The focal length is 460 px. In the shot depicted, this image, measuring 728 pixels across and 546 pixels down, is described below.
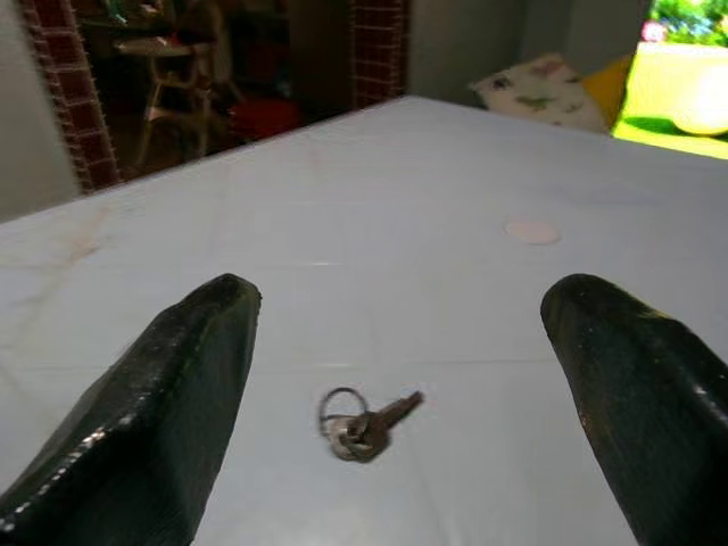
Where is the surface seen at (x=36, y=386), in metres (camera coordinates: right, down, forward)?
(-0.176, 0.065, 0.247)

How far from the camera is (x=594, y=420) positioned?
83 millimetres

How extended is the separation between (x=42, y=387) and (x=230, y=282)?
0.727ft

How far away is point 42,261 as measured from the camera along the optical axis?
355 millimetres

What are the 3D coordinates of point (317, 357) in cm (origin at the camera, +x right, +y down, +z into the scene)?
(-2.6, 5.4, 26.8)

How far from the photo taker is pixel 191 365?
66 millimetres

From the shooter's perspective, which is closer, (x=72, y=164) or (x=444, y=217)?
(x=444, y=217)

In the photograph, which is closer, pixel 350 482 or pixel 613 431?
pixel 613 431

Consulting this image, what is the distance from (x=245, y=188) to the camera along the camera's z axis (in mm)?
479

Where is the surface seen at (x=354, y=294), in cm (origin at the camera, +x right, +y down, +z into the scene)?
(-0.6, 2.0, 32.4)

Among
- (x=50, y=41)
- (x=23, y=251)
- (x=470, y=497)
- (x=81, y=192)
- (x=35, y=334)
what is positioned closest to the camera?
(x=470, y=497)

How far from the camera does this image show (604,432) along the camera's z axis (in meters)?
0.08

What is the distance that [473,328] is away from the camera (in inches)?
11.56

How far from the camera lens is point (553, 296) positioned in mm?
99

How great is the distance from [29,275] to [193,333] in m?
0.34

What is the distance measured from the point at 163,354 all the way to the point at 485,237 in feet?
1.19

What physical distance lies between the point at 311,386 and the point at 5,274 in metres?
0.26

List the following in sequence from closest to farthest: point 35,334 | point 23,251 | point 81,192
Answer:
point 35,334
point 23,251
point 81,192

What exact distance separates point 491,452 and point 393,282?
14.7 cm

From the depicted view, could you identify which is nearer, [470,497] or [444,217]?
[470,497]

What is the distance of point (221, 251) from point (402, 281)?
148 millimetres

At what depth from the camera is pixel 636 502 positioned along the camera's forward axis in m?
0.07

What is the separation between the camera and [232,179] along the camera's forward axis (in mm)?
499
